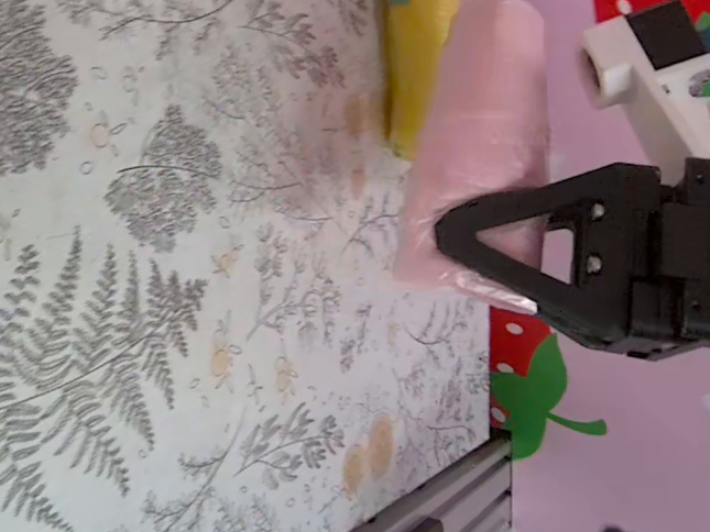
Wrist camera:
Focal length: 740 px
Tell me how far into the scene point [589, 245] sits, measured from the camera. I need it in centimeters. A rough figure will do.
32 centimeters
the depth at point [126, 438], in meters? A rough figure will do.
0.29 meters
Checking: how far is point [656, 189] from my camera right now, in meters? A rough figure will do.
0.32 meters
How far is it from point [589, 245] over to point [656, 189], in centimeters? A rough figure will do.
3 centimeters
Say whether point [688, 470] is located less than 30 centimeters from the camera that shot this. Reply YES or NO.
NO
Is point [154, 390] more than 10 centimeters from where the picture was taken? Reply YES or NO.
YES
